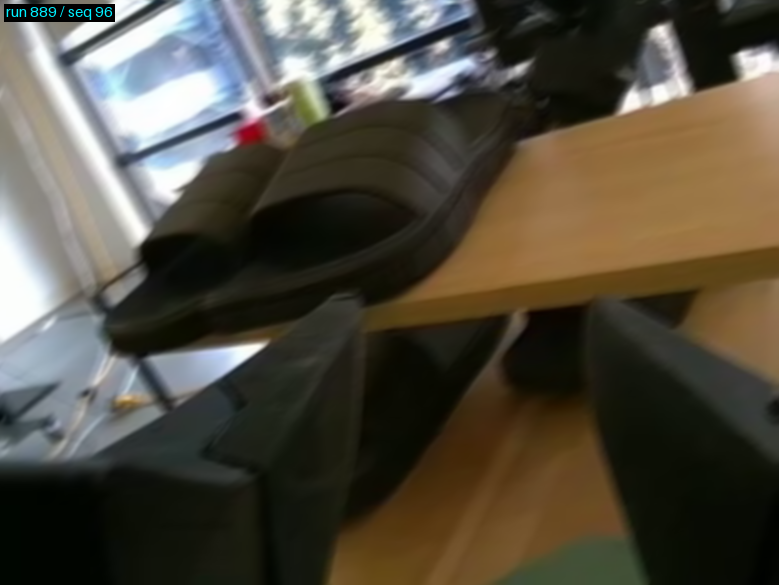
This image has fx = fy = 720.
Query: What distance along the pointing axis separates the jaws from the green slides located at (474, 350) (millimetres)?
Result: 353
